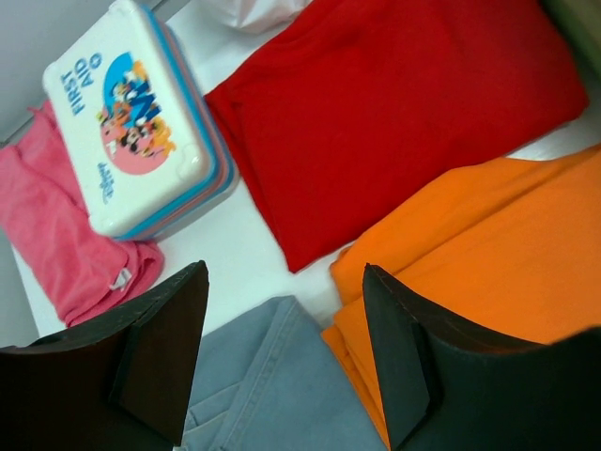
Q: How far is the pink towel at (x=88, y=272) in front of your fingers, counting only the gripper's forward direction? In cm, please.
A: 14.8 cm
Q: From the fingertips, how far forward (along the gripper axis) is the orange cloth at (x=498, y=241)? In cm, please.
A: 8.2 cm
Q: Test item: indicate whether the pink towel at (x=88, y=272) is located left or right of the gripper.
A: left
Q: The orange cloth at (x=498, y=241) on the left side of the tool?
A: no
